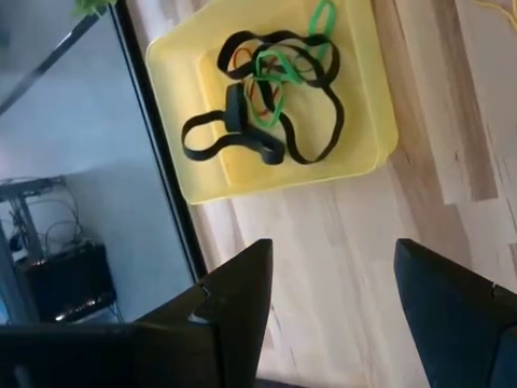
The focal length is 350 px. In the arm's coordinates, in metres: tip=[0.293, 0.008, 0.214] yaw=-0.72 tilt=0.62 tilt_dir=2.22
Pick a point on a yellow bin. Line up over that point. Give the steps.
Yellow bin: pixel (189, 80)
Going straight down, the gripper lands at: (477, 167)
Offset right in the image ≈ -0.339 m
Offset up in the image ≈ 0.086 m
Image right, in the arm's axes = (cos(yaw), sin(yaw)) = (cos(-0.72), sin(-0.72)) = (0.752, -0.659)
Image up, in the arm's axes = (-sin(yaw), cos(yaw)) = (0.659, 0.752)
Move = offset right * image right + offset up * image up = -0.339 * (0.752, -0.659) + 0.086 * (0.659, 0.752) = (-0.198, 0.288) m
New position = tip + move = (0.293, 0.008) + (-0.198, 0.288) = (0.095, 0.296) m
Distance to move = sqrt((-0.198)^2 + 0.288^2) = 0.349 m
Already lined up (within 0.02 m)? 0.349 >= 0.02, so no
